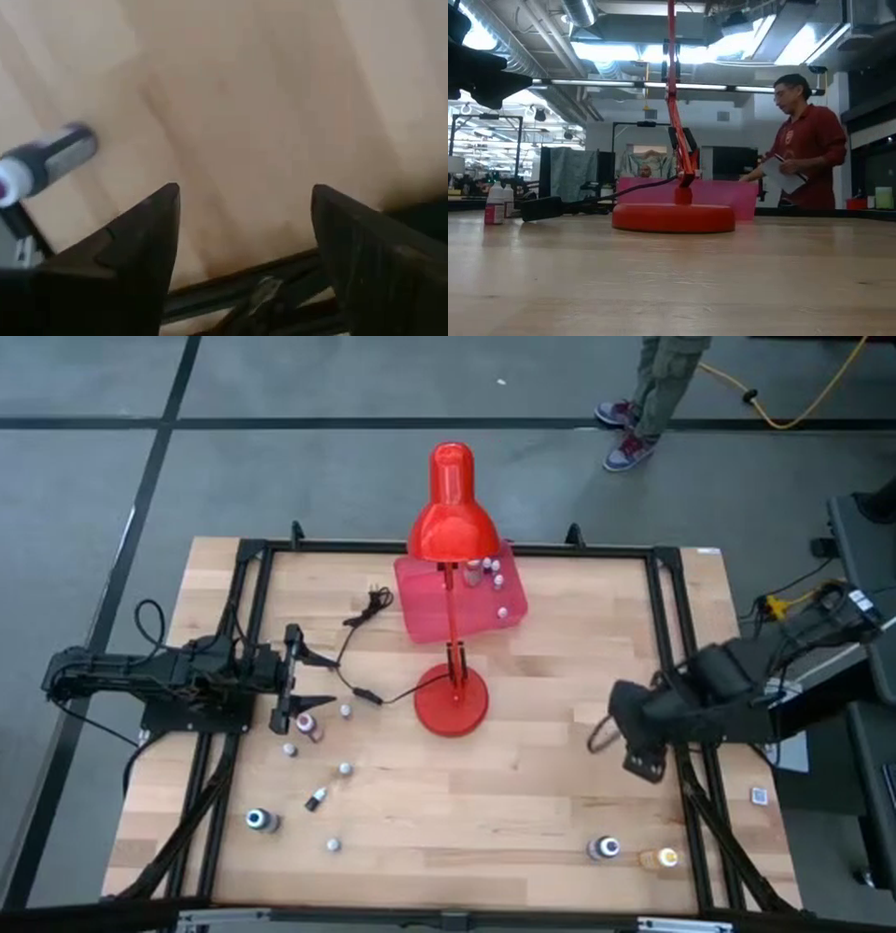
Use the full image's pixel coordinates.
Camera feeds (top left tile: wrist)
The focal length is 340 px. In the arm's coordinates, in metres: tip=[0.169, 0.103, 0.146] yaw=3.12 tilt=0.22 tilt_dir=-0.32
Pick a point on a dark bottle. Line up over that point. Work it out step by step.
Dark bottle: pixel (31, 167)
Going straight down, the gripper lands at: (274, 115)
Error right in the picture ≈ -0.147 m
Error up in the picture ≈ -0.024 m
Picture right, in the arm's axes = (cos(yaw), sin(yaw)) = (cos(3.12), sin(3.12)) = (-1.000, 0.022)
Picture up, in the arm's axes = (-sin(yaw), cos(yaw)) = (-0.022, -1.000)
Move = error right × picture right + error up × picture up = -0.147 × (-1.000, 0.022) + (-0.024) × (-0.022, -1.000) = (0.148, 0.021) m
Target = tip + move = (0.169, 0.103) + (0.148, 0.021) = (0.317, 0.124) m
Distance to move = √(0.148² + 0.021²) = 0.149 m
Already lined up (within 0.02 m)? 0.149 ≥ 0.02, so no
